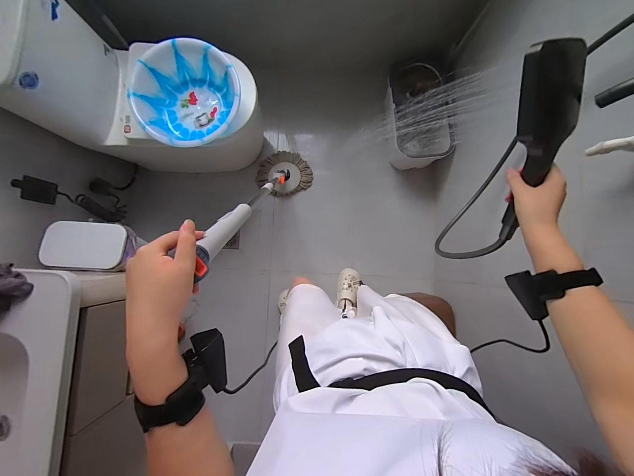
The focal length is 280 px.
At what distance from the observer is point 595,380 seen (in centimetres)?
30.3

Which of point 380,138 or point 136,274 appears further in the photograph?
point 380,138

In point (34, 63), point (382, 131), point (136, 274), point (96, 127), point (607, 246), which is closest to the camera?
point (136, 274)

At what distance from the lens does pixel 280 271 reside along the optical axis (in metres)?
1.299

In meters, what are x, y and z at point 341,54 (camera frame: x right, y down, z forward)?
(0.131, -0.960, 1.449)

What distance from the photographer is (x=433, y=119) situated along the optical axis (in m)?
1.131

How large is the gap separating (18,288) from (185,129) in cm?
62.9

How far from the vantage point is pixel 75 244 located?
0.890 meters

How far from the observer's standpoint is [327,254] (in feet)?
4.482

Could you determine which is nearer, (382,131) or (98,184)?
(98,184)

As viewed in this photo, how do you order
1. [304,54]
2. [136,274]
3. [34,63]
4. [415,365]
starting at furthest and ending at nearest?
[304,54]
[34,63]
[415,365]
[136,274]

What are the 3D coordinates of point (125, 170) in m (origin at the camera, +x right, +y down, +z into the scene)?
(-0.844, -0.298, 1.218)

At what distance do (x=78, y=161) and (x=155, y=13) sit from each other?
2.266 feet

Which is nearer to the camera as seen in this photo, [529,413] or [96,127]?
[529,413]

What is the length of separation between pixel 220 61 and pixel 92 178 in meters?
0.681

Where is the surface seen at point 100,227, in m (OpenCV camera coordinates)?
(-0.697, -0.035, 0.889)

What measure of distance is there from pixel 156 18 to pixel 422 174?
130.7cm

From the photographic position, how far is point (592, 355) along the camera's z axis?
0.311 metres

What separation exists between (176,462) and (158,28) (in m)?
1.528

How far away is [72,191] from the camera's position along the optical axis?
99.5 centimetres

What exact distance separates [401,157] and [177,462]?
1287mm

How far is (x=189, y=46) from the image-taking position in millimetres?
859

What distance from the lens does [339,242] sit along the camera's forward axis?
138.0 cm
